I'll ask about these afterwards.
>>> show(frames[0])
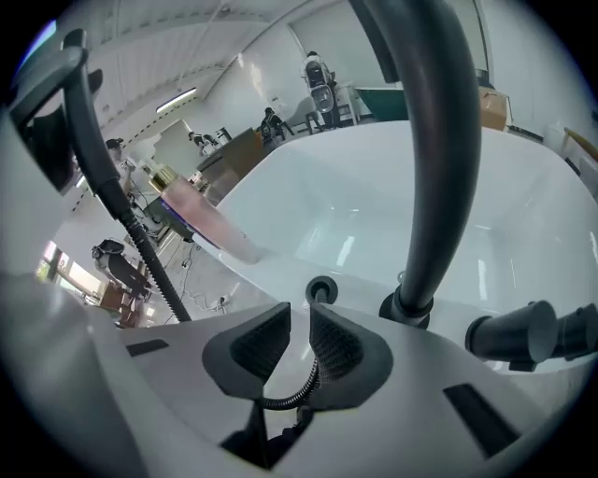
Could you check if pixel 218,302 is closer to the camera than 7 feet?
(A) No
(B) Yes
(B) Yes
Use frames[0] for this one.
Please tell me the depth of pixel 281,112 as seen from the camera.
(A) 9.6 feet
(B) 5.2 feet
(A) 9.6 feet
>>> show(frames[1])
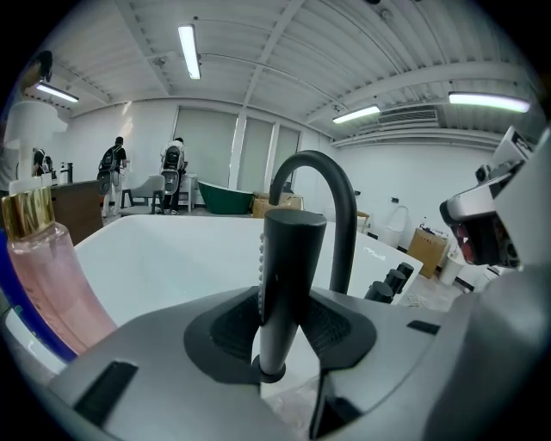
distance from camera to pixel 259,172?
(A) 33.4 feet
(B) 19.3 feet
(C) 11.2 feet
(C) 11.2 feet
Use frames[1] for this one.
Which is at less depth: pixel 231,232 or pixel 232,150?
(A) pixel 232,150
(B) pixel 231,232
(B) pixel 231,232
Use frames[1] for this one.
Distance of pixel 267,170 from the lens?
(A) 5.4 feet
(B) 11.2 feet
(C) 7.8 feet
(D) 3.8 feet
(B) 11.2 feet
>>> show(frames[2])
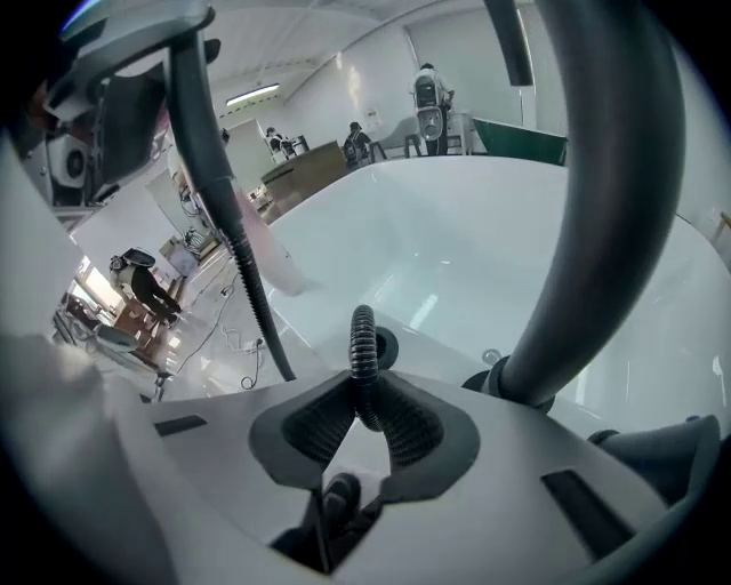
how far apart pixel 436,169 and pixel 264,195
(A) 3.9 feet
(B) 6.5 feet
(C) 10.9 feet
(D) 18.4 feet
(D) 18.4 feet
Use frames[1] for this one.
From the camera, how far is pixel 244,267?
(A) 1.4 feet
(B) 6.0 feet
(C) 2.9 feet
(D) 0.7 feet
(A) 1.4 feet
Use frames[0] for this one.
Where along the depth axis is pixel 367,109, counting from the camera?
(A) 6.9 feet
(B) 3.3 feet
(A) 6.9 feet
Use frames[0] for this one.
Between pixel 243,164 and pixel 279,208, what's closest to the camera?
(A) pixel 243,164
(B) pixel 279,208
(B) pixel 279,208
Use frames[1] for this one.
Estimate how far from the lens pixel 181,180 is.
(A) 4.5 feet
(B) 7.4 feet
(B) 7.4 feet
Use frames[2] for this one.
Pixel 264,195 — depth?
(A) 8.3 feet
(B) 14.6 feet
(B) 14.6 feet
